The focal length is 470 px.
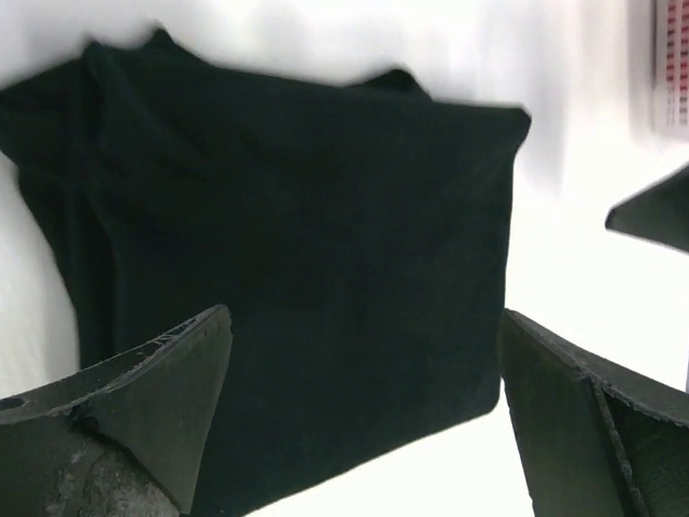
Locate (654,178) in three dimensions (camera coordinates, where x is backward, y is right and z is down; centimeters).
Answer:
(-49.5, 34.3, -8.9)

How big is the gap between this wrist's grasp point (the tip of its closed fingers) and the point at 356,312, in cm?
10.9

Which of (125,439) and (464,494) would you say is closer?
(125,439)

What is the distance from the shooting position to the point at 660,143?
49.1cm

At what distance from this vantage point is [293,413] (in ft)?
0.84

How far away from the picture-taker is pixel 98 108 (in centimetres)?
19.2

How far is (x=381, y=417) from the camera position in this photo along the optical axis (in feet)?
0.94

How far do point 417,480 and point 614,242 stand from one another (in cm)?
31.4

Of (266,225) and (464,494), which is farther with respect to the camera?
(464,494)

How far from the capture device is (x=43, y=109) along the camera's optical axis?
0.19 metres

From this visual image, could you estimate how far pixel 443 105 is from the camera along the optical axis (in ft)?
0.89

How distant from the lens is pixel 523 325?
12.5 centimetres

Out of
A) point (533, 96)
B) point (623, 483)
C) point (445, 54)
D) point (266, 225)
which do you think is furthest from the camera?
point (533, 96)

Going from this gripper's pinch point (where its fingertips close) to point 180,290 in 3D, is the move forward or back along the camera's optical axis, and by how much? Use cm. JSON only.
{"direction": "forward", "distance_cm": 6.5}

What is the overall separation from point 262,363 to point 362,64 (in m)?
0.17

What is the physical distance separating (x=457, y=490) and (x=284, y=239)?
0.921 feet

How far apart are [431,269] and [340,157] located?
87mm

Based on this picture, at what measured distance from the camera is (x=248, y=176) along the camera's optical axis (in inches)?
8.63

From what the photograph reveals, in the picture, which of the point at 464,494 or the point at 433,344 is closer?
the point at 433,344

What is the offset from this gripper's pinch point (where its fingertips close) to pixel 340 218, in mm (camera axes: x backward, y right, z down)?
(-91, -8, -39)

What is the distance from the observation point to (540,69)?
0.36 meters

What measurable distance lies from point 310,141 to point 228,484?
0.17 metres

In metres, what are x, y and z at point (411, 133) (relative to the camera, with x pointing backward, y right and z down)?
(-0.249, 0.036, -0.067)

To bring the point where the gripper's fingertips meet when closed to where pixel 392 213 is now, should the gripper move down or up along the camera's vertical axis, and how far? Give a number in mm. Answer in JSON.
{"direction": "up", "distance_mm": 43}

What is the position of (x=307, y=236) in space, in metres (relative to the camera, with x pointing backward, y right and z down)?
(-0.238, -0.019, -0.011)

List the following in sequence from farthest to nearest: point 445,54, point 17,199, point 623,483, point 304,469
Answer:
point 445,54 → point 304,469 → point 17,199 → point 623,483

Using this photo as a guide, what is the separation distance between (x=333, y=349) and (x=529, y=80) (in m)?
0.26
